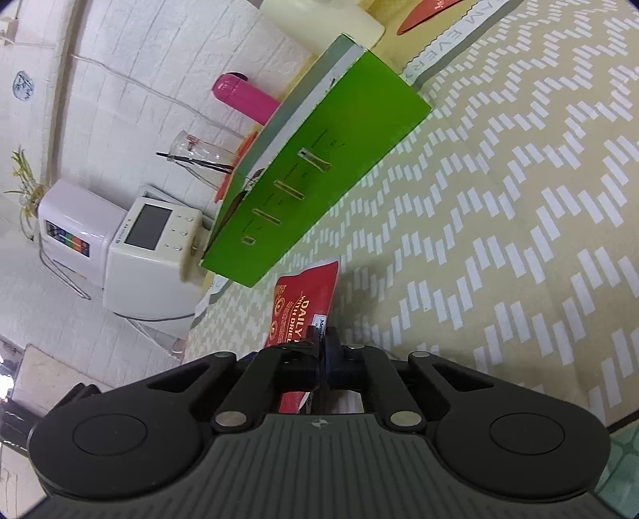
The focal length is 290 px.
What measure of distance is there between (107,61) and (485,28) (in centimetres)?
78.9

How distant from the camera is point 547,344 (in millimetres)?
78

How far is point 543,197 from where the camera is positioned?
9.9 centimetres

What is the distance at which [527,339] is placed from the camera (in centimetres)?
8.6

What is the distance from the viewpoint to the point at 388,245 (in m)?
0.176

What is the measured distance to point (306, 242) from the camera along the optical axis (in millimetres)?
273

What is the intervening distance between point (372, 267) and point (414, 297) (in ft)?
0.142

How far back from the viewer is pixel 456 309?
119mm

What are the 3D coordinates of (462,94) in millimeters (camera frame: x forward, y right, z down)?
(169, 99, -116)

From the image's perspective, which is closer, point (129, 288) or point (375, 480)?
point (375, 480)

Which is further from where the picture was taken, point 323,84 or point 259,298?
point 323,84

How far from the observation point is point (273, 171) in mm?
230

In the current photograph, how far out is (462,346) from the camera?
108mm

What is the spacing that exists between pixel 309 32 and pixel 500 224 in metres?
0.484

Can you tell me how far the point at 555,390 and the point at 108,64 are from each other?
89.8cm

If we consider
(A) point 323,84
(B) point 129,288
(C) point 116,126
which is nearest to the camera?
(A) point 323,84

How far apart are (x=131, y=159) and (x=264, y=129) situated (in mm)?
559

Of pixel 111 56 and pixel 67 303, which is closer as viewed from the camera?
pixel 111 56

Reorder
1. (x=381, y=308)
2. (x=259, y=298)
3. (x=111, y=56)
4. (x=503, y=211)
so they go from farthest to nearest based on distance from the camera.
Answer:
(x=111, y=56) → (x=259, y=298) → (x=381, y=308) → (x=503, y=211)

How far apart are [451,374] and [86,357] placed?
3.838ft

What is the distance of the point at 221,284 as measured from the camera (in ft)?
1.589

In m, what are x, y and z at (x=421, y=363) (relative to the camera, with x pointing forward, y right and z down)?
(0.081, 0.030, 0.031)

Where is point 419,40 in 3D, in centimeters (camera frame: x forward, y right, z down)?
(26.7, 11.6, -25.9)
